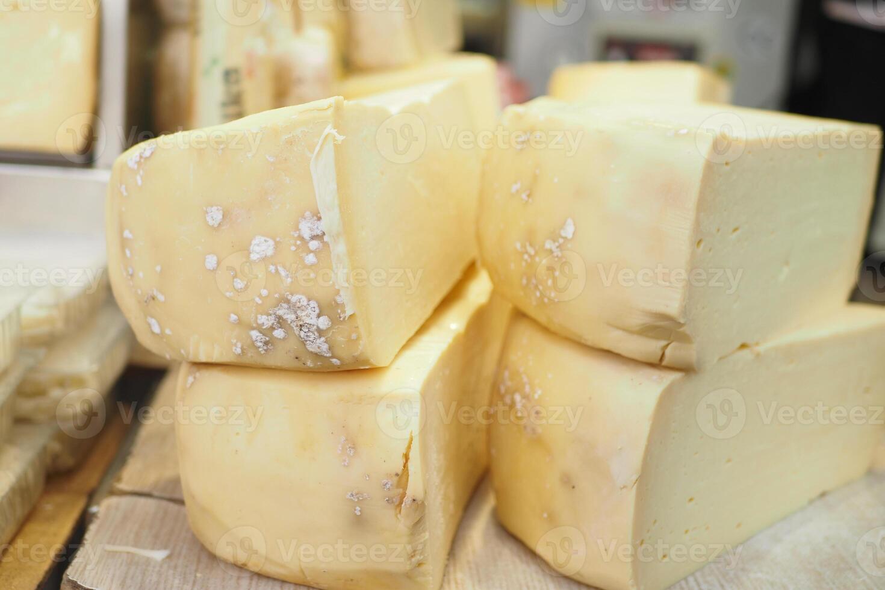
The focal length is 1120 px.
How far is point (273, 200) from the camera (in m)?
0.512
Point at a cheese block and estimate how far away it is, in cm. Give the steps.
Location: (297, 230)
Edges: (111, 280), (478, 182)
Size in the image = √((478 − 111)² + (280 − 182)²) = 380 px
True size ≈ 18.0 cm
Depth = focal length × true size ÷ size in the image = 1120 × 18.0 ÷ 380 = 53.1 cm
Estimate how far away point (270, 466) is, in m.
0.555
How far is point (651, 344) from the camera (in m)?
0.550
